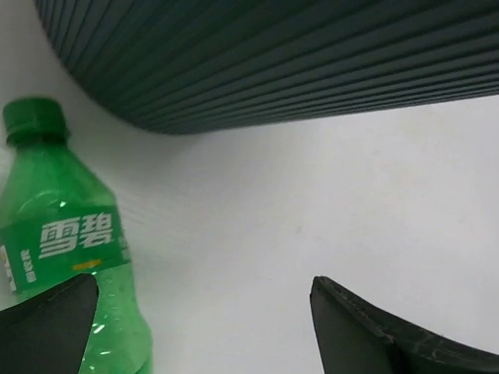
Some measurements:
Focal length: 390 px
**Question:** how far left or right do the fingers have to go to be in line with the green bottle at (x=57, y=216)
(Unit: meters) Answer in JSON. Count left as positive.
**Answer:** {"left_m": 0.068}

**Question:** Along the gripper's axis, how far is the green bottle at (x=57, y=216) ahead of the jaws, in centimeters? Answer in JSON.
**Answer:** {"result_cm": 3.9}

